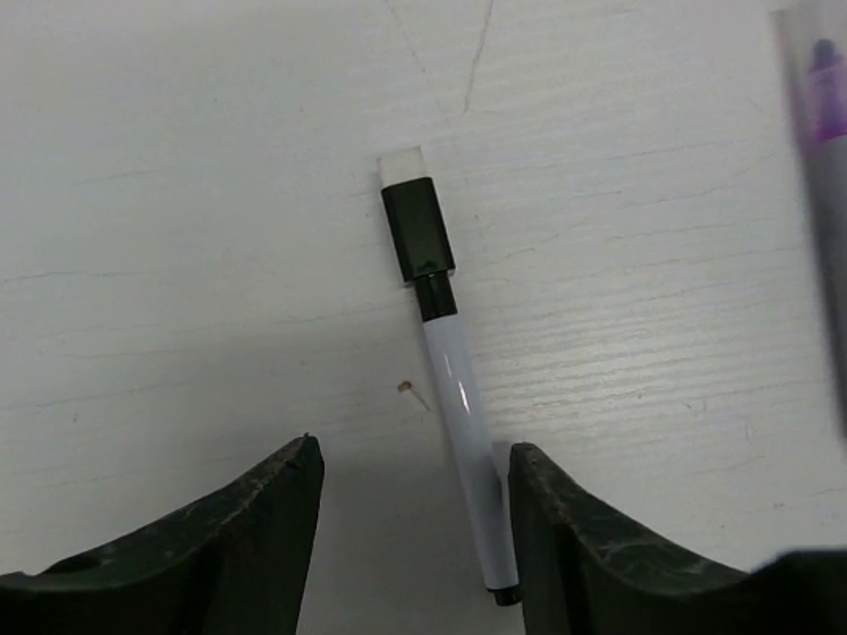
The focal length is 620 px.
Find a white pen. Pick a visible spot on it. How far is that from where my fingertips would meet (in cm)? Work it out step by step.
Where the fingertips would meet: at (412, 456), depth ≈ 14.9 cm
White pen: at (409, 201), depth ≈ 14.8 cm
Forward = object depth - fingertip depth = 14.8 - 14.9 = -0.1 cm
Right of the fingertips ≈ -0.1 cm
Down from the fingertips ≈ -6.0 cm
Distance = √(forward² + right² + down²) = √((-0.1)² + (-0.1)² + (-6.0)²) = 6.0 cm
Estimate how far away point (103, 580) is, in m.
0.067
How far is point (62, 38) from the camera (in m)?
0.160
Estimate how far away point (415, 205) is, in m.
0.147
